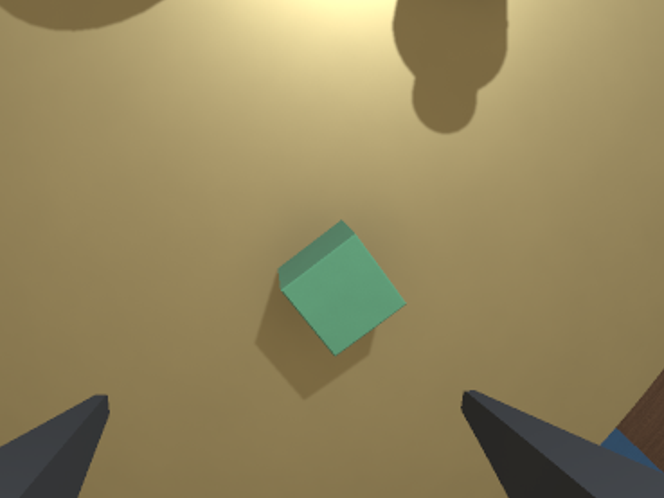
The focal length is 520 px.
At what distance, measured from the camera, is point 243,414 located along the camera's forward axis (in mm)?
317

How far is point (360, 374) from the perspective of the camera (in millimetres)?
321

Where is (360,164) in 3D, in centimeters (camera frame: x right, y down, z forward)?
(1.7, -4.8, 29.3)

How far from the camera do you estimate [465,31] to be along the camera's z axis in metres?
0.285

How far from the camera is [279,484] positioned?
0.332 metres

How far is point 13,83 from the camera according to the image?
0.837 ft

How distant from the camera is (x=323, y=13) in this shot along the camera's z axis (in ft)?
0.894

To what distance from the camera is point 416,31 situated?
0.281 metres

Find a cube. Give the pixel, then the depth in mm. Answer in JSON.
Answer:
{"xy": [339, 288], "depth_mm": 258}

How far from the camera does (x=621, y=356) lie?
348 millimetres
